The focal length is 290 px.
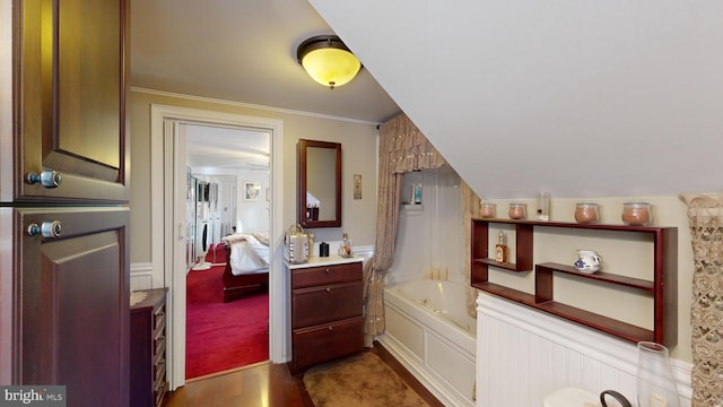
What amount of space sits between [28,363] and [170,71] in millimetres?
2005

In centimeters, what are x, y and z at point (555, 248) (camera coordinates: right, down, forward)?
(88, 20, 130)

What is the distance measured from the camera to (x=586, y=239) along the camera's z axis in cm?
119

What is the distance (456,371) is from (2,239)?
225cm

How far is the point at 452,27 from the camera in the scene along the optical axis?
90 centimetres

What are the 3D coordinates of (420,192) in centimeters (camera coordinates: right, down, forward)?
(68, -12, 327)

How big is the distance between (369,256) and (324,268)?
0.70m

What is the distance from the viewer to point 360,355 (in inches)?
106

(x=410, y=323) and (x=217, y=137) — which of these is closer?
(x=410, y=323)

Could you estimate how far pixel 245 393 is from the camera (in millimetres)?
2176

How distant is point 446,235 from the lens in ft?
10.3

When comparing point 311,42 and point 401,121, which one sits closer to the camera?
point 311,42

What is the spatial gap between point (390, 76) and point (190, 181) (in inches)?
244

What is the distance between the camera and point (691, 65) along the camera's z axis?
27.2 inches

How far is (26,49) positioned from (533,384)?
6.28ft

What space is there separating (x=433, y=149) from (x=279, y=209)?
4.74 ft

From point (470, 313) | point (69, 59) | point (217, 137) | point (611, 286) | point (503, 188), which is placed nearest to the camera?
point (69, 59)

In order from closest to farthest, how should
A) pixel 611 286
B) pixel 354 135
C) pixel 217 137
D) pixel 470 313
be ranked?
1. pixel 611 286
2. pixel 470 313
3. pixel 354 135
4. pixel 217 137

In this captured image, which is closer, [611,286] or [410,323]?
[611,286]

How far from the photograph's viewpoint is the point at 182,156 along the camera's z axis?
234cm

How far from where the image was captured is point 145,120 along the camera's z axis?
86.4 inches

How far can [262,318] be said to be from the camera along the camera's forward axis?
3453 millimetres

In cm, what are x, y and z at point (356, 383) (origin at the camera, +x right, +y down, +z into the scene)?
(-4, 143, 227)
